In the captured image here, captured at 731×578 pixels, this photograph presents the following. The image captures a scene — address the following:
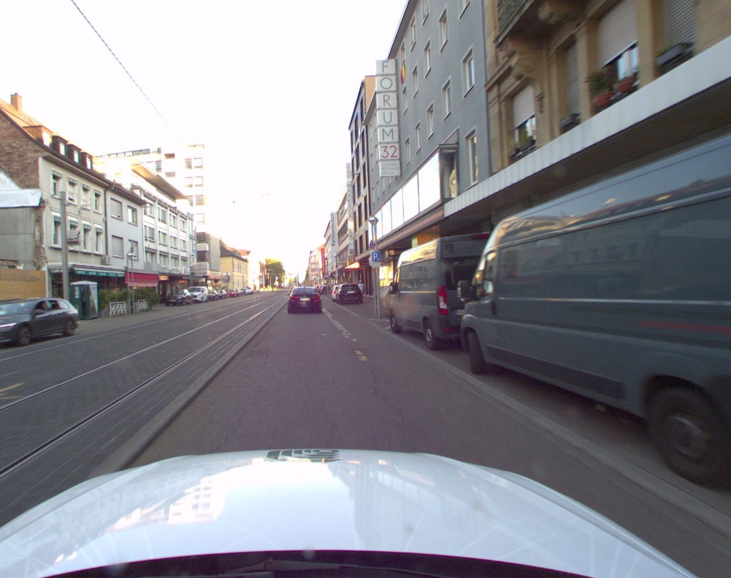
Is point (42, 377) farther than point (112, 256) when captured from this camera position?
No

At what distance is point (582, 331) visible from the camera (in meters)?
4.76

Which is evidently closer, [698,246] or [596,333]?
[698,246]

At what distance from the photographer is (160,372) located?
7281mm

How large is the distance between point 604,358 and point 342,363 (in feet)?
16.0

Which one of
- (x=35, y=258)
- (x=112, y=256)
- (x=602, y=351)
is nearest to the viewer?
(x=602, y=351)

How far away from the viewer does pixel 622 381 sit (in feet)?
14.0

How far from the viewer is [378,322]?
1697 centimetres

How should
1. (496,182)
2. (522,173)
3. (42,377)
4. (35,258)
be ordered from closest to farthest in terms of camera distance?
(42,377) → (522,173) → (496,182) → (35,258)

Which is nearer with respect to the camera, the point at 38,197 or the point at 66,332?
the point at 66,332

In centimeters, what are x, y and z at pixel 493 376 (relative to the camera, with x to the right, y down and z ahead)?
(192, 135, 731)

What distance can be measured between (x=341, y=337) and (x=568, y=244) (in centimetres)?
839

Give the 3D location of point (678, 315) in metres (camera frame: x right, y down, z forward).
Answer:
(2.20, 0.18, 3.59)

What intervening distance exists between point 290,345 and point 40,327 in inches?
346

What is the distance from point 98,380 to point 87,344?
19.7ft

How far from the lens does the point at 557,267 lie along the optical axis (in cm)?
510

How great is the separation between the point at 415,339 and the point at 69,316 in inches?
484

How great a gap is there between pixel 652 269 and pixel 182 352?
8.65m

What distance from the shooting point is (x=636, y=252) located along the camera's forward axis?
158 inches

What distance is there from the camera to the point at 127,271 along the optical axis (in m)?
33.8

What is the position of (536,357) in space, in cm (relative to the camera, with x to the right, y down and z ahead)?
(196, 80, 565)

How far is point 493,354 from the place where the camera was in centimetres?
678

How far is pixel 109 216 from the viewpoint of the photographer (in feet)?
113
